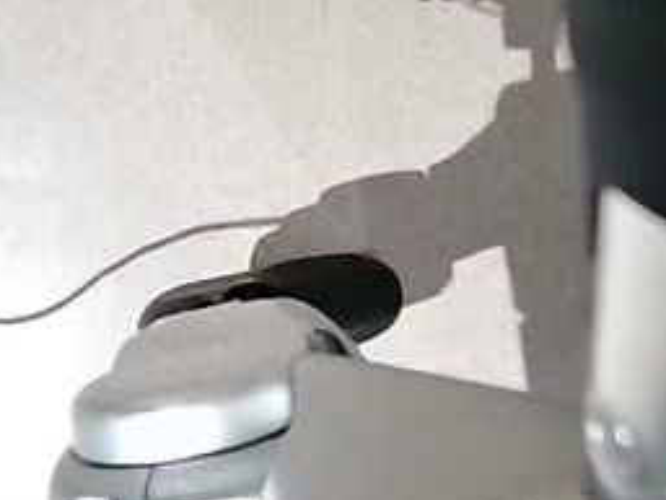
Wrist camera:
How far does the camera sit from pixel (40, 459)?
0.579 meters
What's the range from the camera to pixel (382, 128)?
0.672 meters
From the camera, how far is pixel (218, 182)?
0.646 meters
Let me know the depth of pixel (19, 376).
0.592 meters
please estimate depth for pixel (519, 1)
0.698 meters
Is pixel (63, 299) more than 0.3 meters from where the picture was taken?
Yes
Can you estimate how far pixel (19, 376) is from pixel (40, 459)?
0.062 meters
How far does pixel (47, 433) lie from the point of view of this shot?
0.585 meters
